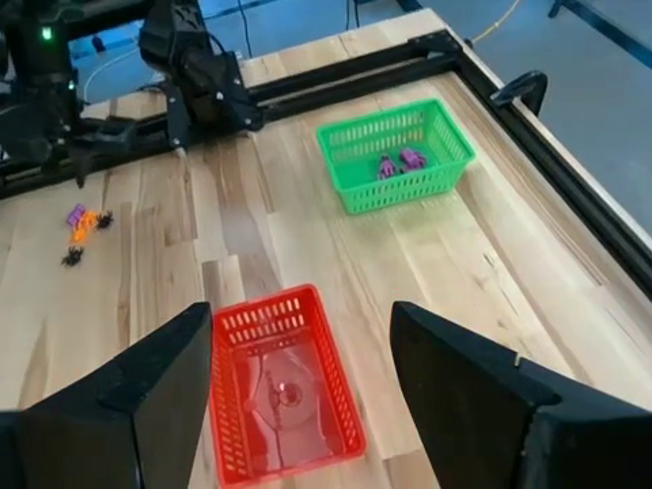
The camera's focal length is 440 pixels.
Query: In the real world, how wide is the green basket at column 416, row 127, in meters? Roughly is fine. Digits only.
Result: 0.16
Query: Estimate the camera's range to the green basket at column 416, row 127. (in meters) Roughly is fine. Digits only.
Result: 0.55
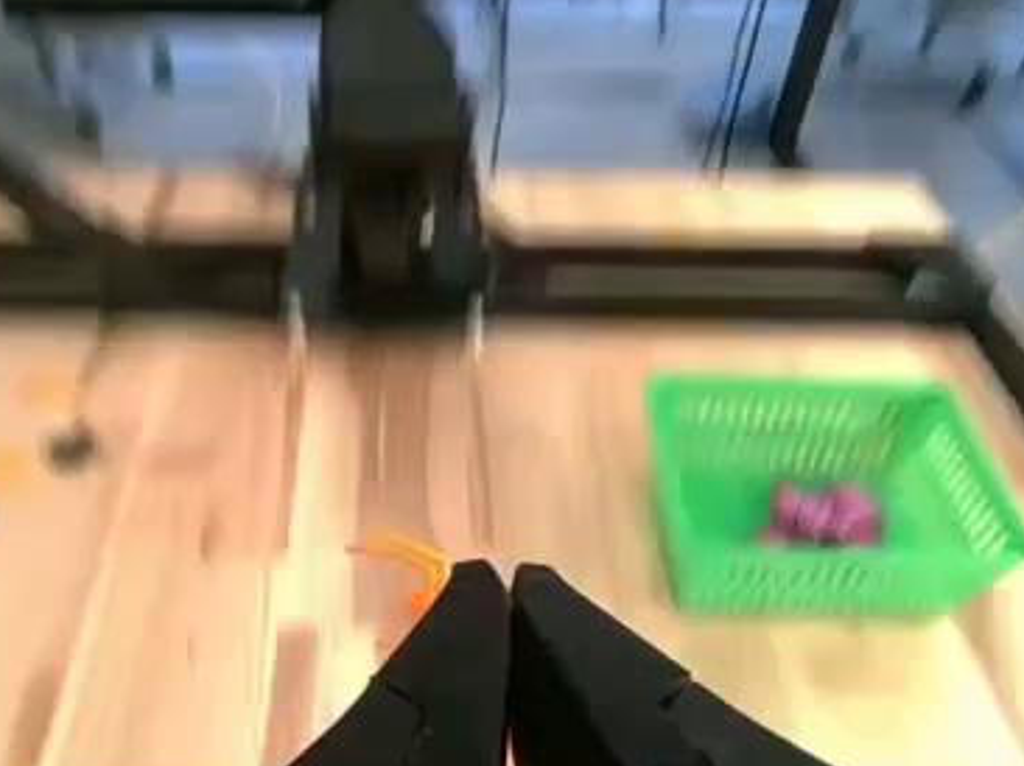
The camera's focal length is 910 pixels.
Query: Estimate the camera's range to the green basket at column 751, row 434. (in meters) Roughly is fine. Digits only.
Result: 0.46
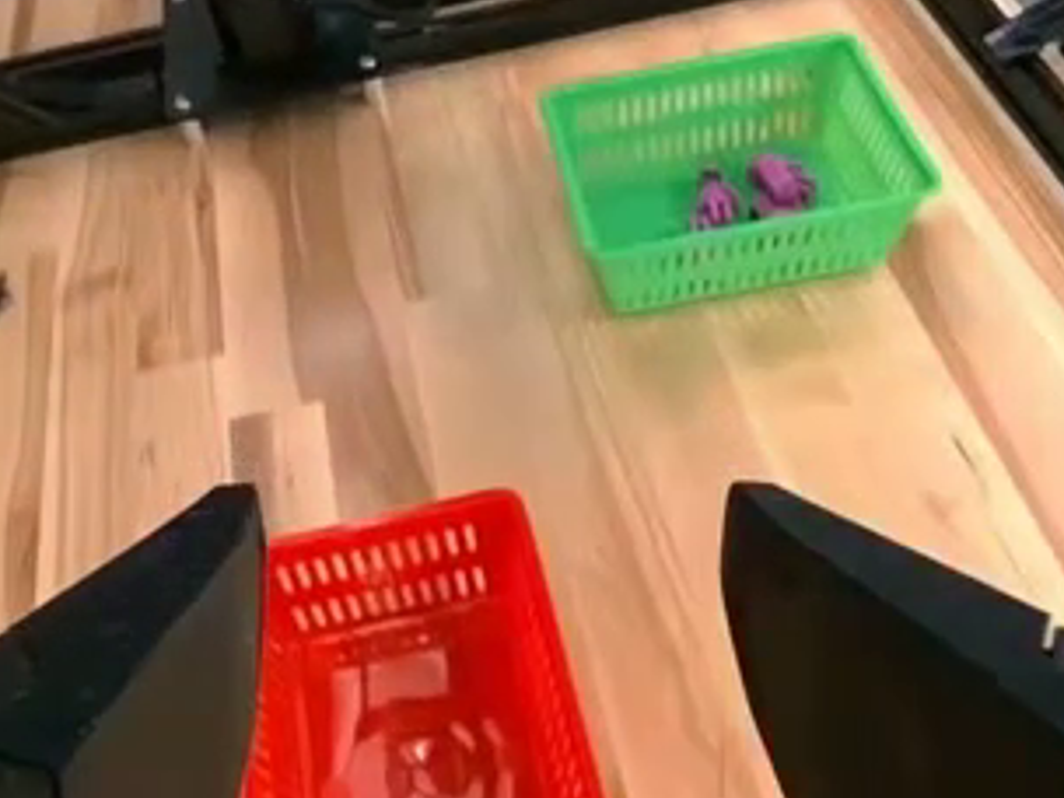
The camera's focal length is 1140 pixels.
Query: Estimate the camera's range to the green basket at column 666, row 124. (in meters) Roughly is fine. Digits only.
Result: 0.56
